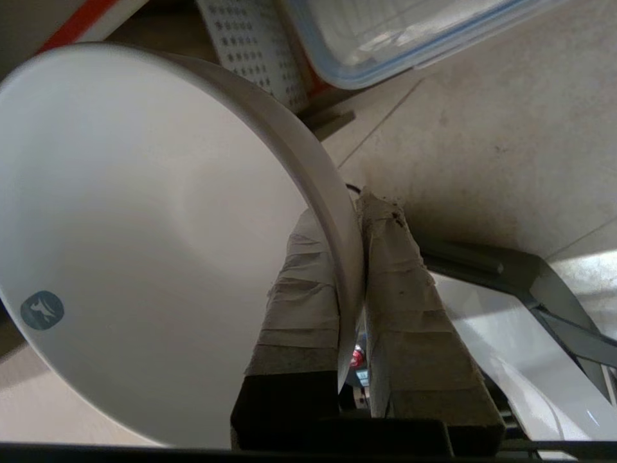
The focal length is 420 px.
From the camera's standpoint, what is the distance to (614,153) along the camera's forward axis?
0.54 meters

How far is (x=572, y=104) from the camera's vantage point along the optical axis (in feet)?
1.76

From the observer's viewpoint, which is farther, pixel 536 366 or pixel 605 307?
pixel 605 307

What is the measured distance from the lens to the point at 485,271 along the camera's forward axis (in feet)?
1.53

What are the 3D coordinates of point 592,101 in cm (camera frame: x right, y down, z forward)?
(36.6, -16.7, 52.6)

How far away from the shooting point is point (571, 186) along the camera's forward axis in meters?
0.58

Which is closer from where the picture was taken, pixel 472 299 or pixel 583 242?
pixel 472 299

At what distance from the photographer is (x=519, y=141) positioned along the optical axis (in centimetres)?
58.1

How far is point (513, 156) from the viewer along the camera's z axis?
1.942ft

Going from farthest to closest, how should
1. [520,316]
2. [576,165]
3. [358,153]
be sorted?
[358,153] → [576,165] → [520,316]

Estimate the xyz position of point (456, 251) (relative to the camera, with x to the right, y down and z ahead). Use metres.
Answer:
(0.179, 0.024, 0.499)

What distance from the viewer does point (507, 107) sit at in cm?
56.9

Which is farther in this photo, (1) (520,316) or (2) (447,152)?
(2) (447,152)

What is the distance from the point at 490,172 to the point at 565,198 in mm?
110

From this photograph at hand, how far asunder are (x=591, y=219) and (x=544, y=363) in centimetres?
24.6

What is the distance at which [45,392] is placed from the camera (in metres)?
0.97

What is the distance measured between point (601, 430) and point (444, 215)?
34.7 centimetres

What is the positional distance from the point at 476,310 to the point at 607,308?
0.32m

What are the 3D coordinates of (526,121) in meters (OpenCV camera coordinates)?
(0.300, -0.152, 0.566)

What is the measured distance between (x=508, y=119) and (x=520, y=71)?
0.206ft

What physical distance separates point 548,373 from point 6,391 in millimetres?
1064

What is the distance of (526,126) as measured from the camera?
0.57 meters

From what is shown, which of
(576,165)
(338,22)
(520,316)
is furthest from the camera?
(576,165)
